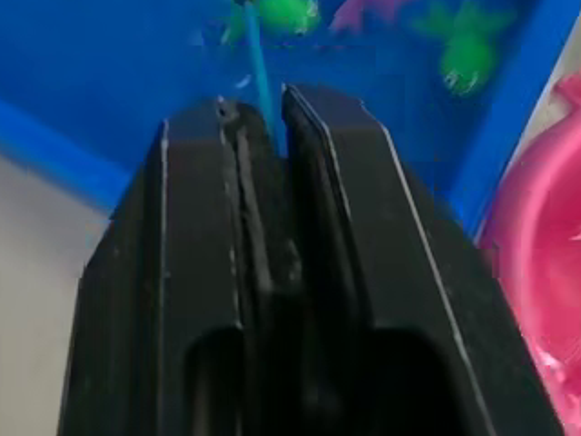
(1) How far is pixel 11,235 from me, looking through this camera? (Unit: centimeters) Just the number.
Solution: 26.8
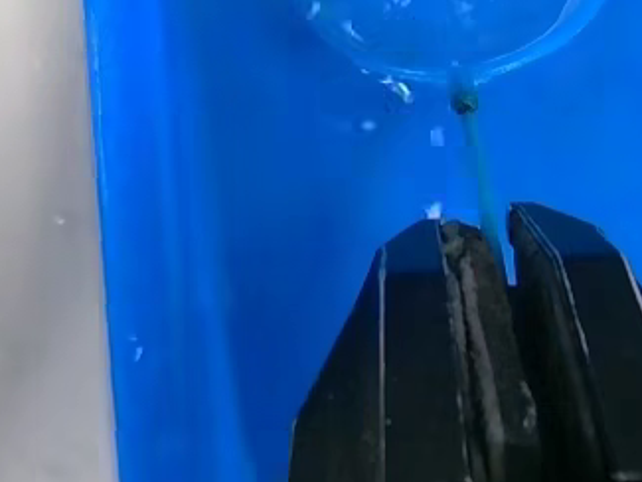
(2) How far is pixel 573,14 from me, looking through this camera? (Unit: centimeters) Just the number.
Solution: 16.4
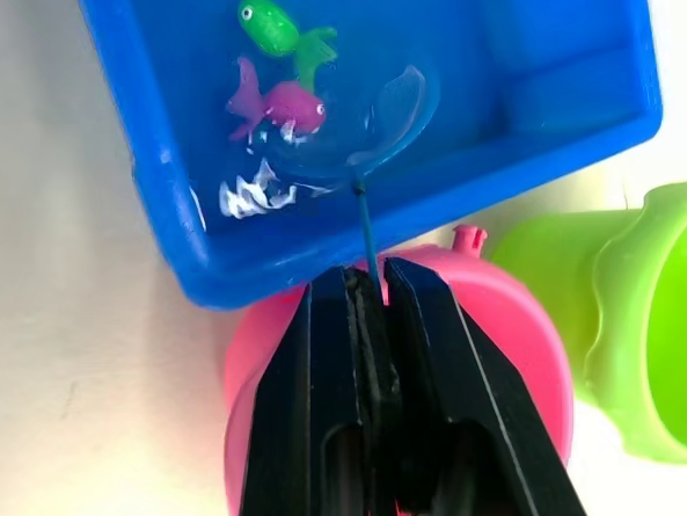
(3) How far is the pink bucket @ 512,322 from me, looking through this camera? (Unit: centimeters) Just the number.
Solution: 15.9
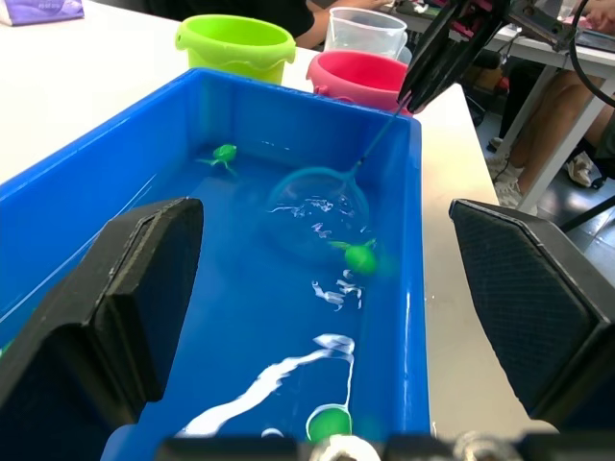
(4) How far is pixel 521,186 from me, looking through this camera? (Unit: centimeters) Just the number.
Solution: 144.3
